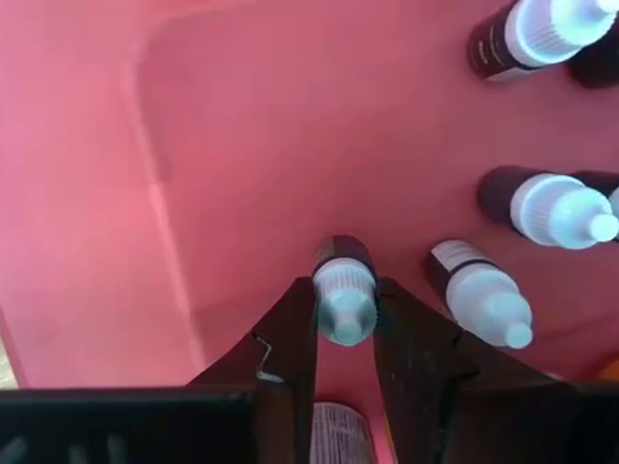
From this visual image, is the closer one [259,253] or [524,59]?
[524,59]

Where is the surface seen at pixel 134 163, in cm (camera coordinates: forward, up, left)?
(13.2, 2.2, 5.5)

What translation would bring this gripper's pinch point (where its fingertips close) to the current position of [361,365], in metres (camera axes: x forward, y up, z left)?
(0.039, -0.029, -0.007)

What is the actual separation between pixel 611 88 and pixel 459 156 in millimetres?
50

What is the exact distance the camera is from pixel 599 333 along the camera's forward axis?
146 millimetres

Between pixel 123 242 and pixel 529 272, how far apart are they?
13.6cm

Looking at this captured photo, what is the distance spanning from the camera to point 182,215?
13.6cm

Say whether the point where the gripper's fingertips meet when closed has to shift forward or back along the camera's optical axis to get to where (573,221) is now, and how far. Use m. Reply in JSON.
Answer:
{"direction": "back", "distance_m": 0.017}

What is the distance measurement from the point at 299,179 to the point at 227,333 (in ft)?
0.191

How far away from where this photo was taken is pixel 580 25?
0.276ft

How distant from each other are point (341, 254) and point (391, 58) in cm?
6.2

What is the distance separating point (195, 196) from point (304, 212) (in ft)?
0.116

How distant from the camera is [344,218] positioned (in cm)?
13.6

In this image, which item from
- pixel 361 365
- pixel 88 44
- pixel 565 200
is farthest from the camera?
pixel 361 365

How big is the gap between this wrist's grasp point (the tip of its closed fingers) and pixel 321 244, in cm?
3.0

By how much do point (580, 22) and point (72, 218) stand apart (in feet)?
0.482

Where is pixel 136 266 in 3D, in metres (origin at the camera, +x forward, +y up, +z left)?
(0.140, -0.011, 0.058)

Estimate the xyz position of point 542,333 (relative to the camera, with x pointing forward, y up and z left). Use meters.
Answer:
(0.146, -0.035, -0.081)

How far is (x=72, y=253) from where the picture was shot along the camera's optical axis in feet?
0.455

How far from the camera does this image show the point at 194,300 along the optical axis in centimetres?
14.2

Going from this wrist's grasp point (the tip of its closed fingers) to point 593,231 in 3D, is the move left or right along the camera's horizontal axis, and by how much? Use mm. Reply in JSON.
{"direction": "right", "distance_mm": 50}

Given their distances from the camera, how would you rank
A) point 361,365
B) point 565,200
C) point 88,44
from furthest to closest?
1. point 361,365
2. point 88,44
3. point 565,200

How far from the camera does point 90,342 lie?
5.74 inches

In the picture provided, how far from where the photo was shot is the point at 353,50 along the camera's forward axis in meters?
0.125

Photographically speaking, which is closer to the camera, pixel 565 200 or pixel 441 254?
pixel 565 200

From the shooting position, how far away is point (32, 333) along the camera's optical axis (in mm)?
145

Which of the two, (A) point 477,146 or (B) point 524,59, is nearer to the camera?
(B) point 524,59
